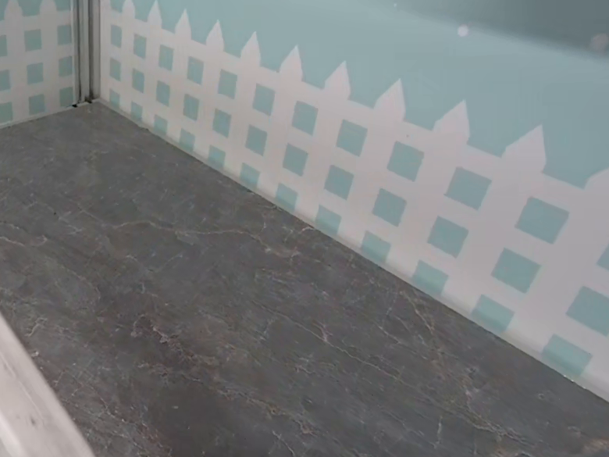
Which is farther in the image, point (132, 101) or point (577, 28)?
point (132, 101)

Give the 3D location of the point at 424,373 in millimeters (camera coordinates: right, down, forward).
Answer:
(86, 107, 474)

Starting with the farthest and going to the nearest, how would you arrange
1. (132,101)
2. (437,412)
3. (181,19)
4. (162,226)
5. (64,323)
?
(132,101) → (181,19) → (162,226) → (437,412) → (64,323)

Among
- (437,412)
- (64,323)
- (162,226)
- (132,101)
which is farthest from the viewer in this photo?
(132,101)

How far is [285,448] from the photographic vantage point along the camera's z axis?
382 millimetres

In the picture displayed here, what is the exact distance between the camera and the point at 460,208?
56.3cm

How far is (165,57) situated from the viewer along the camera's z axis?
2.397 ft

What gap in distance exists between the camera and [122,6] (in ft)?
2.46

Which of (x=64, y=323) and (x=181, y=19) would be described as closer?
(x=64, y=323)

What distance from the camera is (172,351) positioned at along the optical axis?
0.42m

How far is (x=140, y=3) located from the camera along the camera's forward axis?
723 millimetres

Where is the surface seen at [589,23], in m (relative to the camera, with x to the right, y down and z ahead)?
(0.194, -0.140, 0.468)

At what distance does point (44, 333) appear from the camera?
39.8cm

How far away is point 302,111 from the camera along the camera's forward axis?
627 millimetres

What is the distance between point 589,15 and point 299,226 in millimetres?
288

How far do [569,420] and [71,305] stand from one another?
1.284ft

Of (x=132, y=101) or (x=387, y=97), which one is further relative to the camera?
(x=132, y=101)

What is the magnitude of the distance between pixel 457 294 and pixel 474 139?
145mm

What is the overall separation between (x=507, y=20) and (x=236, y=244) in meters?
0.29

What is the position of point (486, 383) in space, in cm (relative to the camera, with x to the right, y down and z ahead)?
(13.0, 11.4, 48.3)

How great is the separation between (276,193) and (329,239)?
0.388ft

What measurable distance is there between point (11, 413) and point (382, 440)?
33.1 cm

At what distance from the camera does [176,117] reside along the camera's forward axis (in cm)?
75.0
